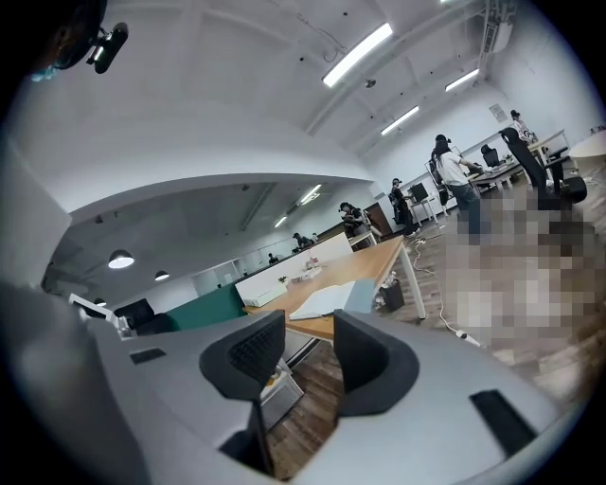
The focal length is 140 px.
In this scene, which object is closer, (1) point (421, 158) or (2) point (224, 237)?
(1) point (421, 158)

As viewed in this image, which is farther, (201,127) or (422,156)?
(422,156)

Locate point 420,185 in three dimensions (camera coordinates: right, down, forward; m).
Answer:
(3.237, -1.555, 3.281)

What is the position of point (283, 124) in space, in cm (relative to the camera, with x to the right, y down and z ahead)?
(-47.6, -241.0, 249.8)

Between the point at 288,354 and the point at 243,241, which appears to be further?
the point at 243,241

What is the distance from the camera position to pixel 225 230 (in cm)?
543.3

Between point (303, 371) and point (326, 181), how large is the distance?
3210 millimetres

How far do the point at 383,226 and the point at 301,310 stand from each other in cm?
515.0

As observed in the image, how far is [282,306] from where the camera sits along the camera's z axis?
700 millimetres

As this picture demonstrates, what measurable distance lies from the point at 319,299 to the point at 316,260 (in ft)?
3.624

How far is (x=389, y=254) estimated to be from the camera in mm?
715

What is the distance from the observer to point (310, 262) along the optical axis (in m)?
1.446

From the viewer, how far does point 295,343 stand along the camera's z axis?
1.242m

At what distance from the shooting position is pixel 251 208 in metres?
5.047

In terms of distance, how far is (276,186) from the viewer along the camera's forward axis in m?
4.475

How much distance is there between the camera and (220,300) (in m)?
1.035

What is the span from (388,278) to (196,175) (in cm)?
230.1

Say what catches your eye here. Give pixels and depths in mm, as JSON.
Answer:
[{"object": "notebook", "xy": [331, 299], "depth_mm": 493}]
